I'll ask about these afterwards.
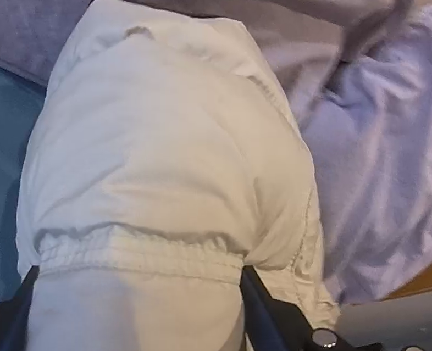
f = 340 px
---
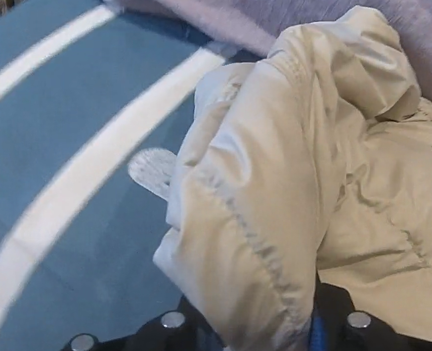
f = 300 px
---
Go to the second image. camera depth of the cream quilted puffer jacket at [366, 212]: 0.137 m
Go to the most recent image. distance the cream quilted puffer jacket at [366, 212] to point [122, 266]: 0.122 m
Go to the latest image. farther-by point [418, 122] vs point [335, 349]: 0.133 m
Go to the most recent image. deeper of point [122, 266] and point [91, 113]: Point [91, 113]
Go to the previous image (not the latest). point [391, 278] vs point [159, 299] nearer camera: Point [159, 299]
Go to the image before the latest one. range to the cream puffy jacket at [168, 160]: 0.097 m
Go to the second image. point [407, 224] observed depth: 0.144 m
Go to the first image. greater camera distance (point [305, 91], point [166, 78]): Point [305, 91]
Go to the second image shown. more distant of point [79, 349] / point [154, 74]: Point [154, 74]
